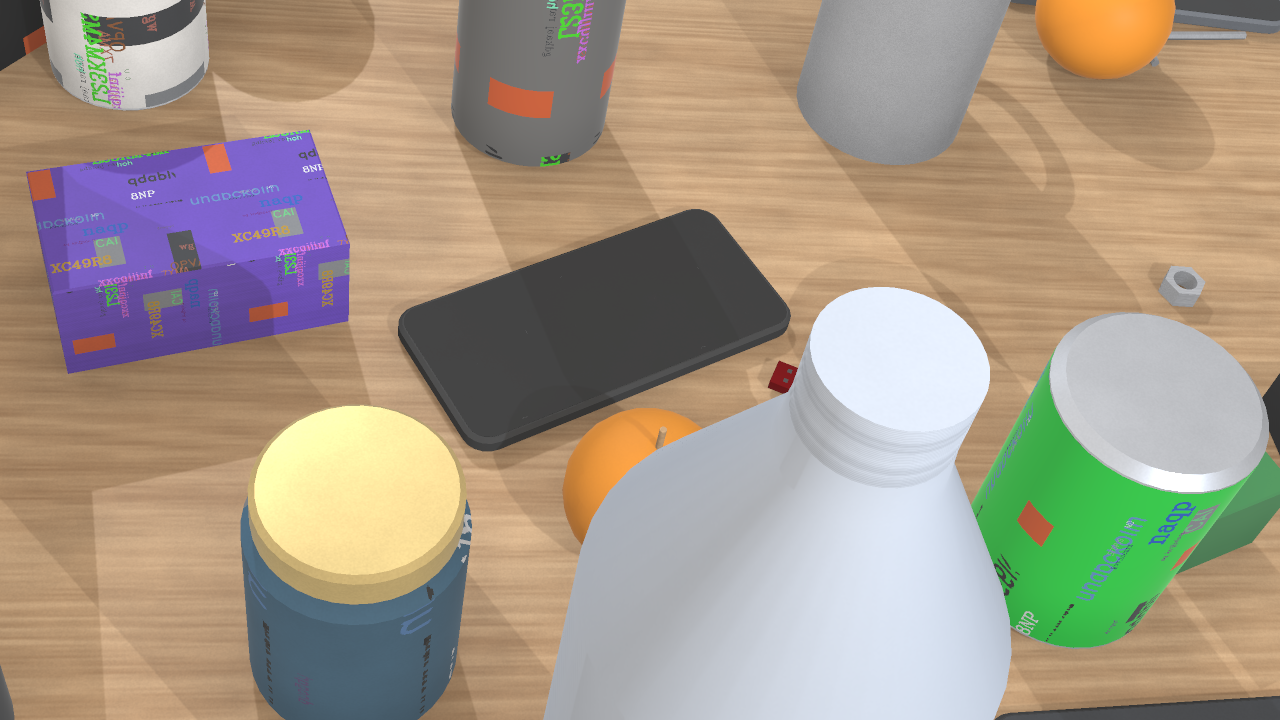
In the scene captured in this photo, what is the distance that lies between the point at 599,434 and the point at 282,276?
0.452 ft

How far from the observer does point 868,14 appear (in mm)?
703

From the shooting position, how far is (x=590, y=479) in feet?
1.88

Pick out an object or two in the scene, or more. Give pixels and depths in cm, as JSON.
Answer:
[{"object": "box", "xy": [190, 248], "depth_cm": 60.7}, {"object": "phone", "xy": [590, 327], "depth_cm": 66.2}]

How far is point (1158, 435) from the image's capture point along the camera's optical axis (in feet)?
1.76

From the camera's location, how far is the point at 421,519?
1.594ft

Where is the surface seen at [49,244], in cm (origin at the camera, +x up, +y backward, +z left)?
(4.1, -59.9, 21.1)

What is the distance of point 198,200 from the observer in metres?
0.62

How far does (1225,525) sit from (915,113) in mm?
226

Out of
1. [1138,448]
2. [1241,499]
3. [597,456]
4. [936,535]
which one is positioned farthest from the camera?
[1241,499]

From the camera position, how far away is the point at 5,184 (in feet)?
2.21

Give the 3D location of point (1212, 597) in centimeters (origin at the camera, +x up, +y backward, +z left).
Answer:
(-9.0, -63.5, -21.7)

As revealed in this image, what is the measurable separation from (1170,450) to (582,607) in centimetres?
27.6

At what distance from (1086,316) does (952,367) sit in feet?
1.53

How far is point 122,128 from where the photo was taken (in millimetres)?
703

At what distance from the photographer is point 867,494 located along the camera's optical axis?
0.906 feet

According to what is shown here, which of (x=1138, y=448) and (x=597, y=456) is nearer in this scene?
(x=1138, y=448)

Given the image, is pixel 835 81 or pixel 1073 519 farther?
pixel 835 81
